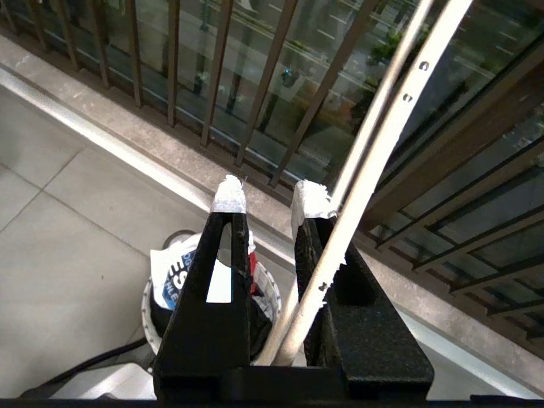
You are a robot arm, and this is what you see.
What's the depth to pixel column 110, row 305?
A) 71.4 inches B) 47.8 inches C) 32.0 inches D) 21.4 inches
B) 47.8 inches
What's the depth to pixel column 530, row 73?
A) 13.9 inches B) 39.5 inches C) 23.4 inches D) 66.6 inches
C) 23.4 inches
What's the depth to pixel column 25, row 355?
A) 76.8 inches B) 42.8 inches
B) 42.8 inches
